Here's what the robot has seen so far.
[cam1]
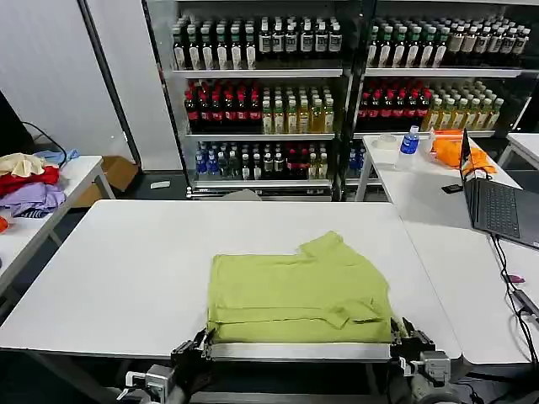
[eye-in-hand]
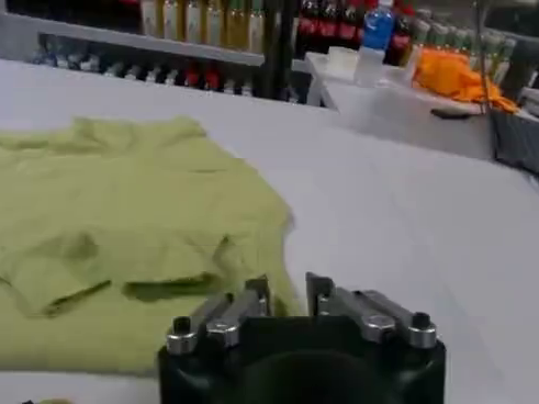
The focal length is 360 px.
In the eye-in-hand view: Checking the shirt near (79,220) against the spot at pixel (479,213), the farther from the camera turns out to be the spot at pixel (479,213).
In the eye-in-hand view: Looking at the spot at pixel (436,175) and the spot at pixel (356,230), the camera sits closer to the spot at pixel (356,230).
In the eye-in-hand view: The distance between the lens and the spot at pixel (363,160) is 524 millimeters.
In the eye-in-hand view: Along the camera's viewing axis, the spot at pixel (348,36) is 1330 millimeters out.
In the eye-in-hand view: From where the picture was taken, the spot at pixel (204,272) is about 269 millimeters away.
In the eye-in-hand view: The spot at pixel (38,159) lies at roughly 386 millimeters from the camera.
